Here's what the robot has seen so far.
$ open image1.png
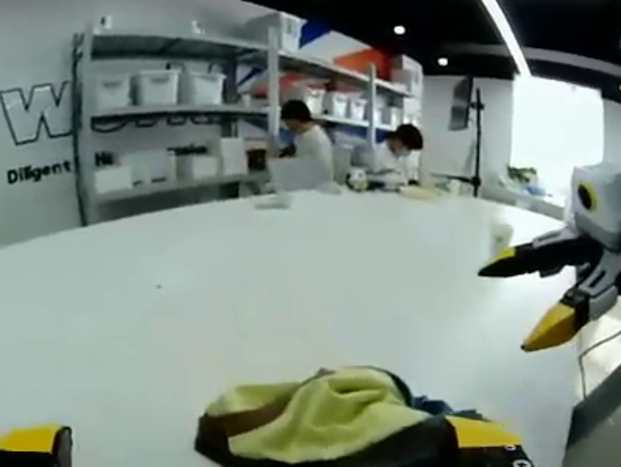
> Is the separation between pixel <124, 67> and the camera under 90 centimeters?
nope
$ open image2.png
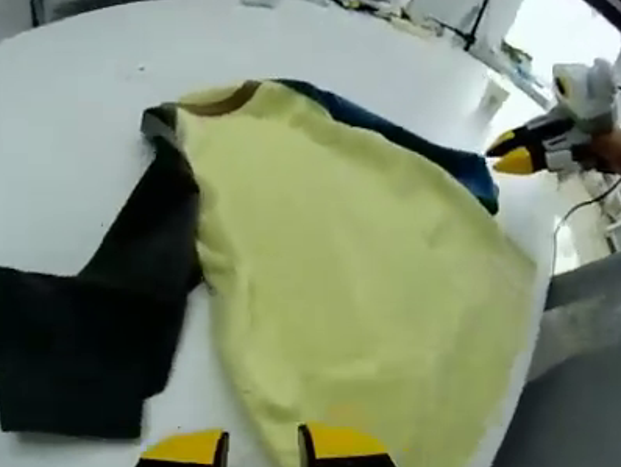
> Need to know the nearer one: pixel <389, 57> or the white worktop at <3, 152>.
the white worktop at <3, 152>
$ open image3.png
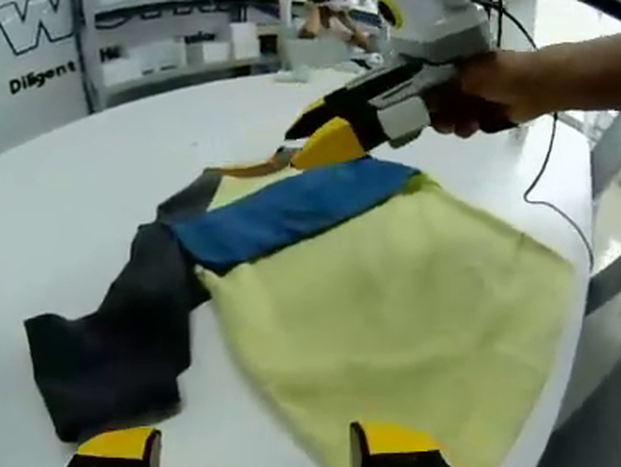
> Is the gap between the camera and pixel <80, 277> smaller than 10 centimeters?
nope
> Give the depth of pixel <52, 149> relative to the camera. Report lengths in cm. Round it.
59 centimeters
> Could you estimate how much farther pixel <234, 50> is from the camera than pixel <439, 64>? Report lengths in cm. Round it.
205 centimeters
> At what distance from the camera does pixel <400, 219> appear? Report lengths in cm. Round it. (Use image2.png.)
31 centimeters
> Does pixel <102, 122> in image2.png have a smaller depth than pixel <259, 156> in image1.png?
yep
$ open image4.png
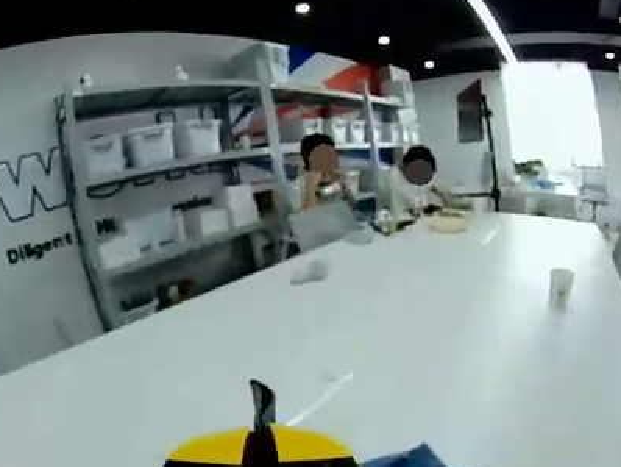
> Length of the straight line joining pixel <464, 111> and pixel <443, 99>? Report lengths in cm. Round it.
360 centimeters
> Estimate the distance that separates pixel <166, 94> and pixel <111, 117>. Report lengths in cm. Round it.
52 centimeters
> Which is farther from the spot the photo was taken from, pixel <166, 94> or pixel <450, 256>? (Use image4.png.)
pixel <166, 94>
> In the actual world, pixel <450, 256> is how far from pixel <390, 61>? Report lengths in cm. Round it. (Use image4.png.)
502 centimeters
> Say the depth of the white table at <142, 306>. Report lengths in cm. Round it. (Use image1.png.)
43 centimeters
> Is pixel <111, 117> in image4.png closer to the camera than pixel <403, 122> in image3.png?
nope
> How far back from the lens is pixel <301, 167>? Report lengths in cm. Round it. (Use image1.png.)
169 centimeters
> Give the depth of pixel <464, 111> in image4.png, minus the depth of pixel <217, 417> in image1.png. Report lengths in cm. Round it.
179 centimeters
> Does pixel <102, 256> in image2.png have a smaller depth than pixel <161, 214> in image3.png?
yep
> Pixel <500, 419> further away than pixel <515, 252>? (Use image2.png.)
nope
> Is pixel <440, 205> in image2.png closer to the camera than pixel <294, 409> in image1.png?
nope
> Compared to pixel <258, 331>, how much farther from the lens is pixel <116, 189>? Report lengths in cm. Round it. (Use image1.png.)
150 centimeters
